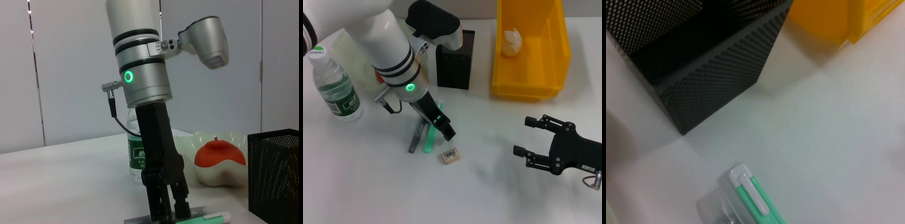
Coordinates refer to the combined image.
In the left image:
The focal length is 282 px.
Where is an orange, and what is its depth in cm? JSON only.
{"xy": [219, 153], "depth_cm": 48.7}
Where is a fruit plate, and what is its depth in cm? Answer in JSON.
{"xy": [210, 175], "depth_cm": 45.2}
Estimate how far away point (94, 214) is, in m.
0.420
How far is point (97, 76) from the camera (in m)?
0.901
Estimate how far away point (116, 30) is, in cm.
31.2
